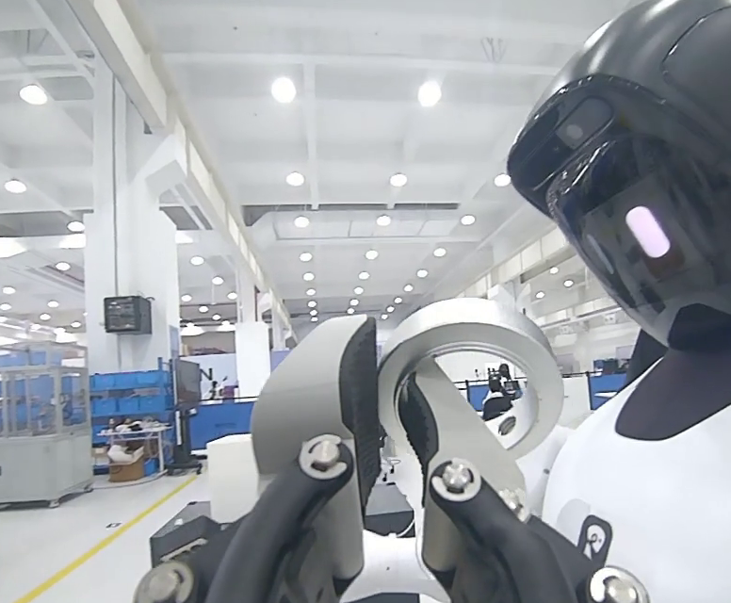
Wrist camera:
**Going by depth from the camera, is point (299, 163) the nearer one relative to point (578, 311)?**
Yes.

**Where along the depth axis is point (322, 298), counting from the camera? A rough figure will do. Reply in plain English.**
Estimated at 9.1 m.

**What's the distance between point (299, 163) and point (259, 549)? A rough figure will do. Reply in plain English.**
Approximately 7.4 m.

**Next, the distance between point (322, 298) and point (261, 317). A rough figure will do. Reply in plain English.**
Looks like 1.2 m.

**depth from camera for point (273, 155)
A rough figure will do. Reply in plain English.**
Close to 7.0 m.

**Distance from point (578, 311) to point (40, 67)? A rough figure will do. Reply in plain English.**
Approximately 8.5 m.

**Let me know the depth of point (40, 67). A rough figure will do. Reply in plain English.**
Maybe 4.9 m.

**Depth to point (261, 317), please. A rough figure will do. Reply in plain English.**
About 8.7 m from the camera.

